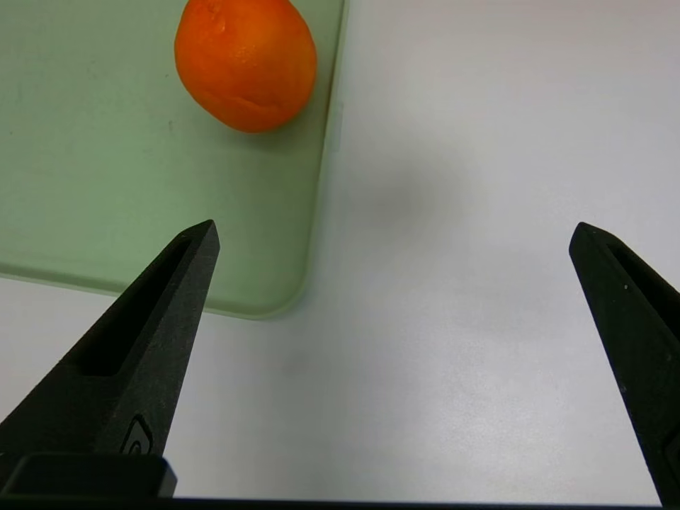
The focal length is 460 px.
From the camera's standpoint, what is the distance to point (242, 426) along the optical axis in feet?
0.958

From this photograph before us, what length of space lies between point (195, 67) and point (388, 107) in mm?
116

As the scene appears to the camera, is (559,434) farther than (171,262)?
Yes

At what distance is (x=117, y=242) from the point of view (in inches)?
12.04

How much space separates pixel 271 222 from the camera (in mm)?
292

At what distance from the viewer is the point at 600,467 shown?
261mm

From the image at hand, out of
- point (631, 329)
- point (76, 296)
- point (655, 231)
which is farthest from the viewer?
point (76, 296)

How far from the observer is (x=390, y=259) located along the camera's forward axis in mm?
282

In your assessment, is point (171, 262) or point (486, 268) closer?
point (171, 262)

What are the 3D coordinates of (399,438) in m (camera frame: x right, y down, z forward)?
(0.036, 0.112, 0.278)

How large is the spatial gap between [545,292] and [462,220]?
0.065 metres

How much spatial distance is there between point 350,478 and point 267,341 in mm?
99

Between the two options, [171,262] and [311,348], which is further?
[311,348]

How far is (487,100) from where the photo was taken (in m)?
0.277

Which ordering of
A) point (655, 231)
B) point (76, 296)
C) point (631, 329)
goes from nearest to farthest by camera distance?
point (631, 329)
point (655, 231)
point (76, 296)

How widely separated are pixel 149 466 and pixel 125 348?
31 millimetres

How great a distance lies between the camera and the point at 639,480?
0.845 feet

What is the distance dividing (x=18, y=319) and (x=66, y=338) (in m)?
0.038

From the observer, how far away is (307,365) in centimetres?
28.7

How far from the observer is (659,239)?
26.1cm

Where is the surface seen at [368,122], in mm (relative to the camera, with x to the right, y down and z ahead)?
(18, -83, 287)

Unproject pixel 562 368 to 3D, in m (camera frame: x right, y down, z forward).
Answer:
(0.131, 0.067, 0.266)

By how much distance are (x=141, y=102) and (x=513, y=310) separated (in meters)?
0.272
